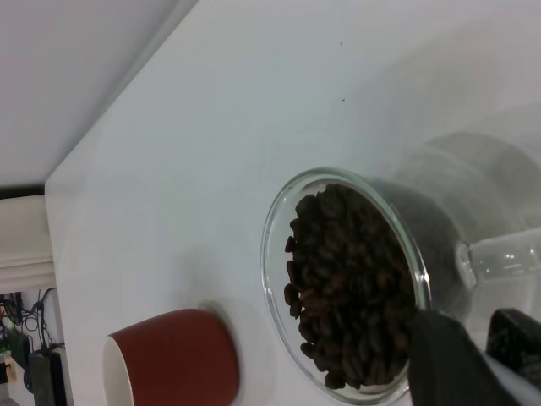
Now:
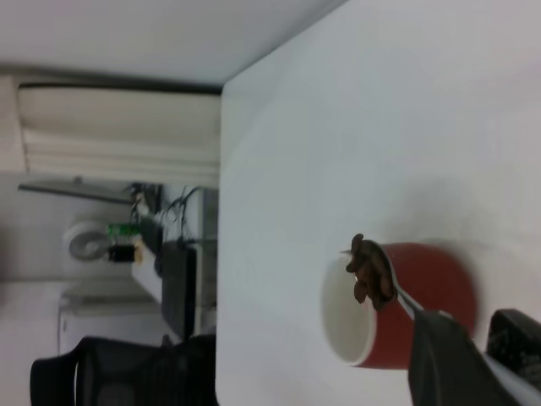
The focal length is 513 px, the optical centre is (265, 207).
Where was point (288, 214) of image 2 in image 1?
[110, 299]
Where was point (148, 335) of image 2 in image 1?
out of view
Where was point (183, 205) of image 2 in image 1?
[40, 309]
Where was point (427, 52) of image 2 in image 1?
[171, 139]
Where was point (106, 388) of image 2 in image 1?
out of view
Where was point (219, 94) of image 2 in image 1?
[42, 193]
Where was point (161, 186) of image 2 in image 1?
[19, 294]
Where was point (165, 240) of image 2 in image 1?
[31, 351]
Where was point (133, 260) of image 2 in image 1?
[7, 380]
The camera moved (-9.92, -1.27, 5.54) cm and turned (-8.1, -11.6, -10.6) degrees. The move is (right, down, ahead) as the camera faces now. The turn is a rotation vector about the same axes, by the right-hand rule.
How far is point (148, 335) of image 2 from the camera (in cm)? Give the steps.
In image 1: out of view, so can't triangulate
Estimated depth ~ 286.4 cm
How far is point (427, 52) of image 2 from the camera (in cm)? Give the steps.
In image 1: (171, 139)
Lens distortion: small
Without the rotation = (171, 139) rotated by (8.1, 11.6, 10.6) degrees = (295, 58)
Shift in x = 295 - 427 = -132 px
Pixels from centre = 295 - 265 = 30 px
Depth = (focal length * move right - pixels from centre * move ahead) / shift = (513 * (-9.92) - 30 * 5.54) / (-132) = (-5088.96 - 166.2) / (-132) = -5255.16 / (-132) = 39.8 cm
